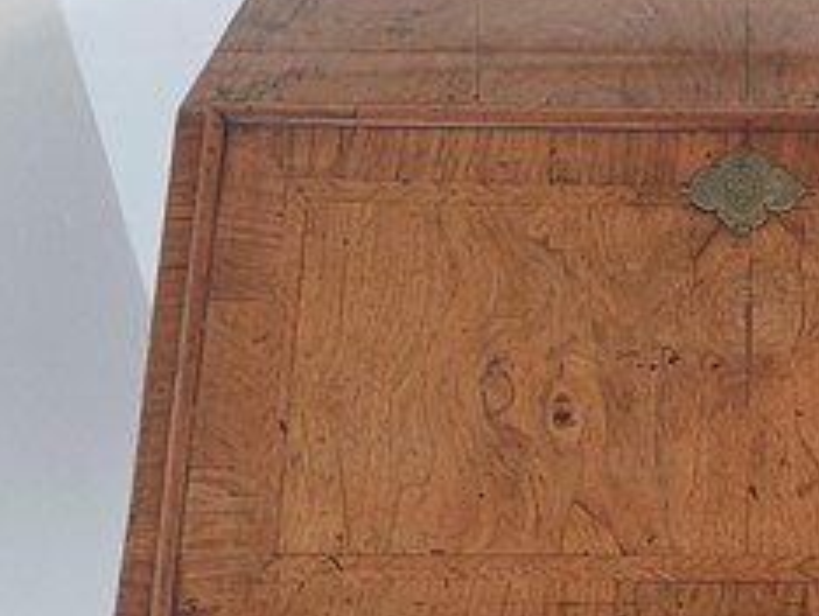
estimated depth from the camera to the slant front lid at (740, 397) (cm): 151.4
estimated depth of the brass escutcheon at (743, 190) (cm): 155.7
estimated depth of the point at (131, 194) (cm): 194.2
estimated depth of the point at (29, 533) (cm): 195.6
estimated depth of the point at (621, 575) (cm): 147.9
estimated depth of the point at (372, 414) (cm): 151.9
